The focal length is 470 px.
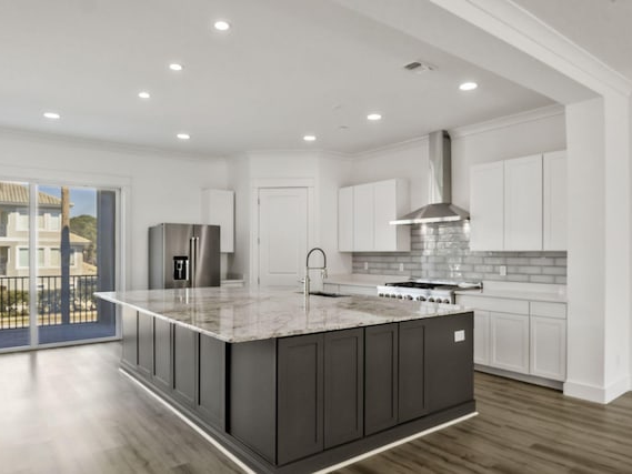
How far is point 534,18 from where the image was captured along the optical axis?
2889 millimetres

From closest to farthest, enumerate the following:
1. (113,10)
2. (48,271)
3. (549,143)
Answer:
(113,10) < (549,143) < (48,271)

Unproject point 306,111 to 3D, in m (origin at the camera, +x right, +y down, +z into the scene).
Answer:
(-0.11, -1.34, 4.98)

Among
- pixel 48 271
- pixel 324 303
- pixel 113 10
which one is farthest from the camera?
pixel 48 271

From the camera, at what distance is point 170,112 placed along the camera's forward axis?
16.5 feet

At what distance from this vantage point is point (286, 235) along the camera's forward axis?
692 cm

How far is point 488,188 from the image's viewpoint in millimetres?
5038

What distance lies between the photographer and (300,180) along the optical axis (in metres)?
6.89

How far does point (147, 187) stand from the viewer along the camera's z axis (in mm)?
6911

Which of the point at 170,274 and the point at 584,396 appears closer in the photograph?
the point at 584,396

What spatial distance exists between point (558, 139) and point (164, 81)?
12.8ft

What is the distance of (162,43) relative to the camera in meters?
3.34

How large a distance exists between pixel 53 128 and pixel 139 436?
418 centimetres

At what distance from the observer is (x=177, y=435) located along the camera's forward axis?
3.25 meters

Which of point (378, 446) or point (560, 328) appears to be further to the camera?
point (560, 328)

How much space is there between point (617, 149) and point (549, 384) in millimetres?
2195

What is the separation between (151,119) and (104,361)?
283cm

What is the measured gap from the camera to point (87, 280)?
6563 mm

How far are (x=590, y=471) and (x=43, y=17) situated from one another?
4.30 m

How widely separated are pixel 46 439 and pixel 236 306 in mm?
1530

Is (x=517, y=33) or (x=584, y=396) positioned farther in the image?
(x=584, y=396)

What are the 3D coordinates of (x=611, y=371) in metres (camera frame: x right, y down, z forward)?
(2.52, 1.15, 3.95)

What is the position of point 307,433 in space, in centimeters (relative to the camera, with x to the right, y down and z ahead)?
(-5, 114, 272)
